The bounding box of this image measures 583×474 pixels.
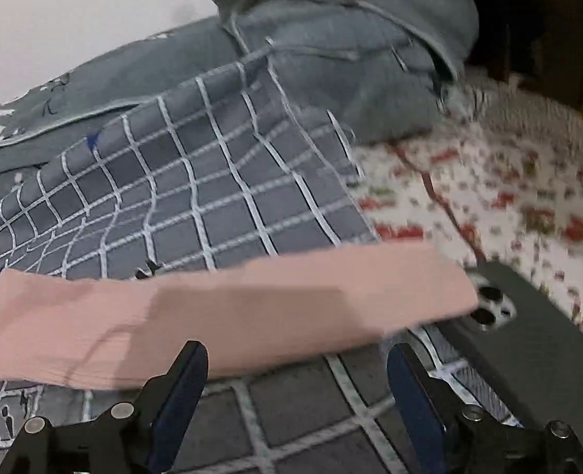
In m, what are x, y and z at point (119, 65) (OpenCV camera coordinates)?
(-0.232, -0.238, 0.351)

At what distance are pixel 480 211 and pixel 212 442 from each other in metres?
0.24

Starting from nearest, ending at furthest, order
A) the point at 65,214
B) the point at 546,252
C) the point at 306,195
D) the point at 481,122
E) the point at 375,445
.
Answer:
the point at 375,445 → the point at 546,252 → the point at 306,195 → the point at 65,214 → the point at 481,122

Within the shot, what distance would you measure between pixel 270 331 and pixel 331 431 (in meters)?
0.06

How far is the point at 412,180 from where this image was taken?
0.907 feet

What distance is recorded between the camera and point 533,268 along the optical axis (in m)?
0.17

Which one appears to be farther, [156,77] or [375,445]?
[156,77]

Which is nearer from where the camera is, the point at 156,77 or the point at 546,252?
the point at 546,252

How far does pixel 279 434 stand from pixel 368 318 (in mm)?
67

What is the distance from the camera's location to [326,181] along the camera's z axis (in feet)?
0.86

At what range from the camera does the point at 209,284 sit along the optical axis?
0.18 meters

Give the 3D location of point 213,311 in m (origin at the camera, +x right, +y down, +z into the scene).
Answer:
(-0.042, 0.039, 0.165)

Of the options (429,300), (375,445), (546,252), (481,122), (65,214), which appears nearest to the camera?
(375,445)

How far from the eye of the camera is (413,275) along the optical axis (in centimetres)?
16.1

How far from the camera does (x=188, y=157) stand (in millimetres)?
322

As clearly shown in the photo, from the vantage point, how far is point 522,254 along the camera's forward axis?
179 mm

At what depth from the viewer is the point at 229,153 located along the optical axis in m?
0.32

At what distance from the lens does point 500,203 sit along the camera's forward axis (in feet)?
0.76

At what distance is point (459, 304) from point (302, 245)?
0.11 m

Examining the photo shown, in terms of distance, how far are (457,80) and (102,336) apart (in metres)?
0.46

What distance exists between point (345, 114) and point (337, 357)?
0.25 metres

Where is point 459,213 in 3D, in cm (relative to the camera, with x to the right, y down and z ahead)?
(13.3, -2.1, 23.2)

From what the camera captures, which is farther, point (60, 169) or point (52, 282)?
point (60, 169)
